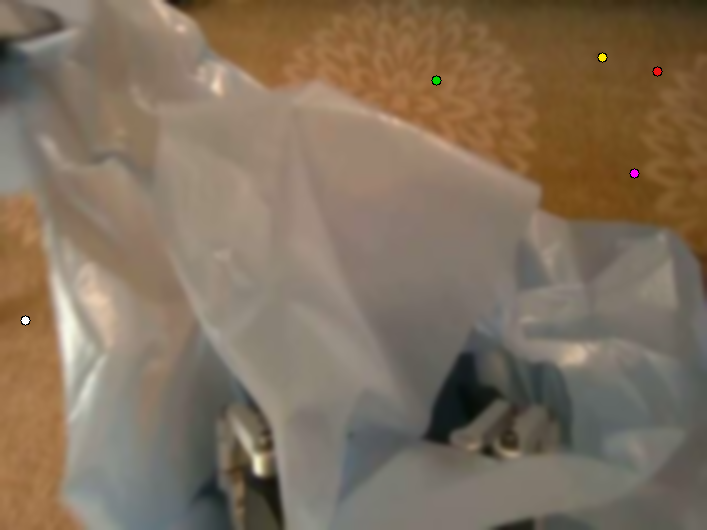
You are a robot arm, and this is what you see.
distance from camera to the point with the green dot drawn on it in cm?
Looks like 62.7 cm.
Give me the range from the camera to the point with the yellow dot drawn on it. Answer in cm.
61.9 cm, roughly.
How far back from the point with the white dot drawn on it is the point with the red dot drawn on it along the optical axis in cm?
10.1 cm more distance.
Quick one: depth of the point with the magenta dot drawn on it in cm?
Estimated at 53.1 cm.
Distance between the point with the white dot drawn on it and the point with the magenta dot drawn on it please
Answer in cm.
Looks like 89.2 cm.
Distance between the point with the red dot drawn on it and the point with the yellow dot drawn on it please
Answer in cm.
It's about 8.5 cm.
